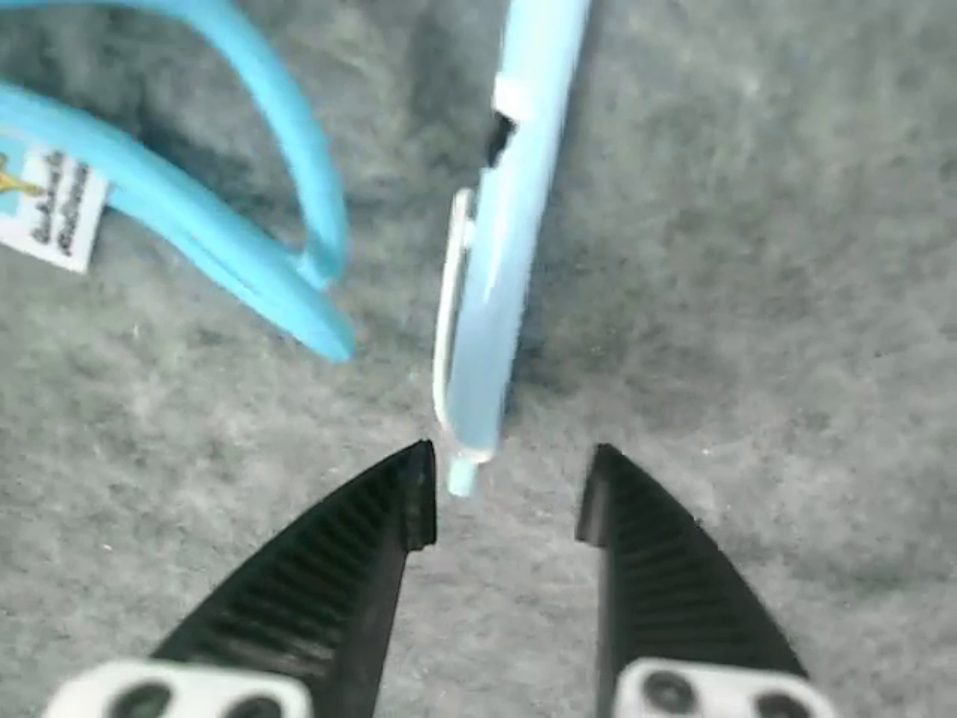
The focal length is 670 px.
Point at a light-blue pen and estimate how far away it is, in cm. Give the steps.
Position in the image: (503, 226)
Endpoints: (449, 232), (534, 250)
Apparent size = sqrt((534 - 449)^2 + (250 - 232)^2) = 87 px
Physical size: about 1.5 cm
Depth = focal length * physical size / apparent size = 670 * 1.5 / 87 = 11.6 cm
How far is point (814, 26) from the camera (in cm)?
10.2
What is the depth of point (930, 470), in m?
0.140
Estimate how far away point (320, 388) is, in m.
0.132
